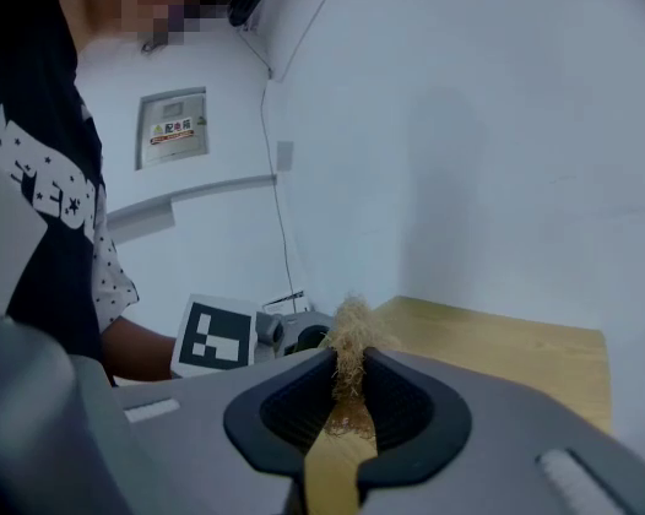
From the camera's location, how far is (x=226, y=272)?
3.703 feet

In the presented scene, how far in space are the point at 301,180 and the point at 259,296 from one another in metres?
0.780

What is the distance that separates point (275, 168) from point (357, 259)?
0.866m

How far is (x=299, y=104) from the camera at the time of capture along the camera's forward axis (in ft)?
2.658

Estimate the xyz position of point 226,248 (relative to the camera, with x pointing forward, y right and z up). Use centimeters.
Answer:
(112.3, -60.8, 5.7)

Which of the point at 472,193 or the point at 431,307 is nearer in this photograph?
the point at 472,193

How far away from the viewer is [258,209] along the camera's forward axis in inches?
46.75

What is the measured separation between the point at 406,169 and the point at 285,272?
102.1cm

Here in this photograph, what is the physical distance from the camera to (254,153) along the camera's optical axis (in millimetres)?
1145

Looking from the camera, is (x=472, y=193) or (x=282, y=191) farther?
(x=282, y=191)

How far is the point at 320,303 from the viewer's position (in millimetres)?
1198

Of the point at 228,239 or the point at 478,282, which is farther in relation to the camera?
the point at 228,239

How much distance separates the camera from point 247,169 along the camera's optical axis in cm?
113.3

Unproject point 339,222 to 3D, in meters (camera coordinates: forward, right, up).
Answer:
(0.805, 0.071, 0.155)

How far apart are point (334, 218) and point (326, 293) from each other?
0.468 m

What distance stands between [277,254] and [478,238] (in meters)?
1.126

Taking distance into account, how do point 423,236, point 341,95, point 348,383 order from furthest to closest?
point 341,95, point 423,236, point 348,383

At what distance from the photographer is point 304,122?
81.3 centimetres

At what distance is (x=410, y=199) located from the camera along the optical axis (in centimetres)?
48.5

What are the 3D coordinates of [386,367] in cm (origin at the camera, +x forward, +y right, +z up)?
(8.2, 3.1, -5.6)

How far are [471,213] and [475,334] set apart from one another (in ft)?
0.936

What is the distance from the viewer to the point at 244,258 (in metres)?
1.169

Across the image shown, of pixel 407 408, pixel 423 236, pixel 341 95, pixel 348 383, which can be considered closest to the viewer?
pixel 407 408
